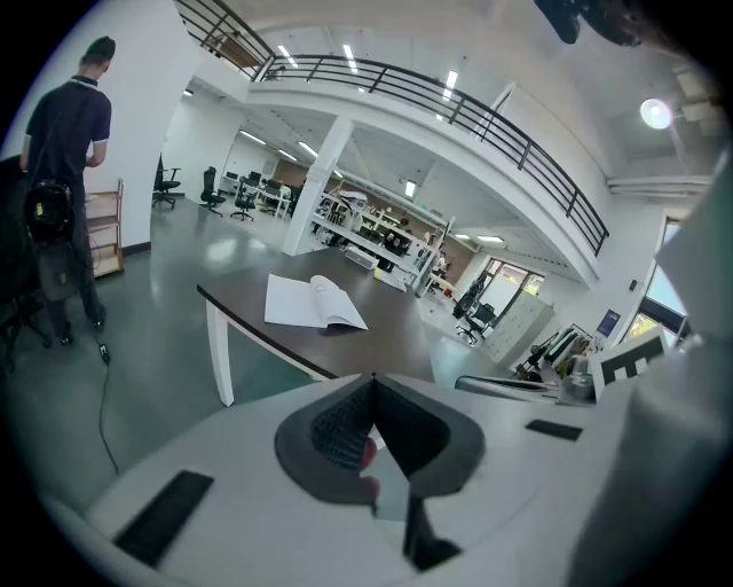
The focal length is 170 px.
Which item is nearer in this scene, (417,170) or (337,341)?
(337,341)

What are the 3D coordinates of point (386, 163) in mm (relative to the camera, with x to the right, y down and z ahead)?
(426, -3109, 3682)

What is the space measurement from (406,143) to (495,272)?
4886 mm

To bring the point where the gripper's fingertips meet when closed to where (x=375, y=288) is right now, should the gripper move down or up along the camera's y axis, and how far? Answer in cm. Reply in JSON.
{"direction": "up", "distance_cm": 6.4}

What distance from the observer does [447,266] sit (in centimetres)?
532.8

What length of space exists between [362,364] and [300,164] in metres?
6.65

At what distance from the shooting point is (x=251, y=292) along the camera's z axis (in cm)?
48.6

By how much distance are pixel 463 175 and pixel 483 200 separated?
113.7cm

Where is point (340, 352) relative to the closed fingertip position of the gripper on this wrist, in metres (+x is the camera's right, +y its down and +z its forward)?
(-0.088, 0.123, 0.358)

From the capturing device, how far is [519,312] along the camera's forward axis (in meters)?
3.60

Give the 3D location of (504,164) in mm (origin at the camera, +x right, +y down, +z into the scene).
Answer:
(1871, -1739, 1707)

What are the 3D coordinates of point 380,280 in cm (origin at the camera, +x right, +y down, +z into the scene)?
(8.3, -6.9, 122.1)

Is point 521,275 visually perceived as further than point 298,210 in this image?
Yes

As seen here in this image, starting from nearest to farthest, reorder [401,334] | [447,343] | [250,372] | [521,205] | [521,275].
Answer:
1. [401,334]
2. [250,372]
3. [521,205]
4. [447,343]
5. [521,275]

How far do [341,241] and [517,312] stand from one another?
4673 millimetres

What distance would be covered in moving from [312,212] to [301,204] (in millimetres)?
201

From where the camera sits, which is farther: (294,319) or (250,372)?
(250,372)

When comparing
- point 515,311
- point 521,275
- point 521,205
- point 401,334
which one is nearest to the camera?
point 401,334

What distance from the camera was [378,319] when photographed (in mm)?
731

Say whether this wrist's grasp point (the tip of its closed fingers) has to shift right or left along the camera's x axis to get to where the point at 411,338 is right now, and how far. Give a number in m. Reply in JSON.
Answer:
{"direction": "right", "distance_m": 0.174}

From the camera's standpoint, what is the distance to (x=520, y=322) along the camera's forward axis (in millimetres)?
3388

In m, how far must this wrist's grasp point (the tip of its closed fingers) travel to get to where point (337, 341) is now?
0.42

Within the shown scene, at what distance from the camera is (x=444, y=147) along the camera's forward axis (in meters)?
1.85

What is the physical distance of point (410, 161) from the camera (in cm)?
305.1

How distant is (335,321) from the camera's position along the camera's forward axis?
1.759 ft

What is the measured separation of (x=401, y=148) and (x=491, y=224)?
271.7cm

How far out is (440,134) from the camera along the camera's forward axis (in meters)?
1.79
